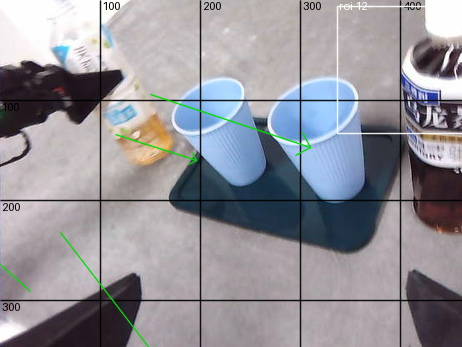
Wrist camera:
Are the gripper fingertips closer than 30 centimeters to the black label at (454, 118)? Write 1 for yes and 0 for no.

1

